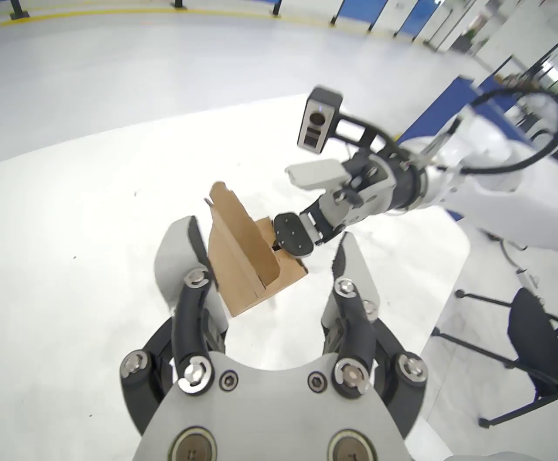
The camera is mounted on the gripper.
(1) Which is farther out, point (306, 148) or point (341, 206)?
Solution: Point (306, 148)
(2) Give me the range from the camera to point (213, 318).
Solution: 0.086 meters
(3) Is the distance from the camera to point (391, 80) greater than the distance to the white worktop at (87, 218)? Answer yes or no.
Solution: Yes
(4) What distance separates point (410, 380) from the camera?
Solution: 0.069 meters
(5) Quick one: depth of point (137, 247)?
Solution: 0.265 meters
(6) distance from camera to point (333, 213)?
Solution: 0.215 meters
(7) How far apart are point (137, 247) and the white worktop at (87, 218) in real space, point to point?
Solution: 0.076 meters
